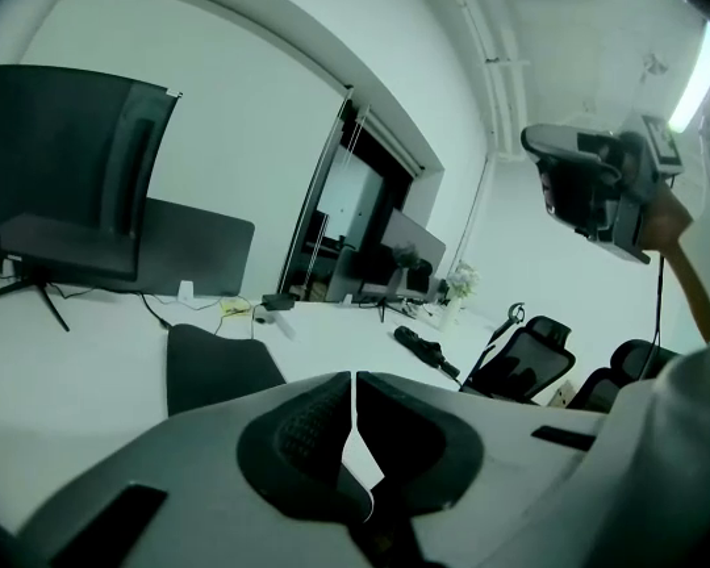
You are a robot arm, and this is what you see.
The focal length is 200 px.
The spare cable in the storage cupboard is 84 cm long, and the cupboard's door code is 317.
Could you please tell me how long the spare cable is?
84 cm
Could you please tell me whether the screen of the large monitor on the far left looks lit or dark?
Dark
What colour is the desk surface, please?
The desk surface is white.
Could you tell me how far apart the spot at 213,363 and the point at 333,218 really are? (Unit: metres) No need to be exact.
1.02
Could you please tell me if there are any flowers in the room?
Yes, there is a bunch of flowers towards the back of the desk.
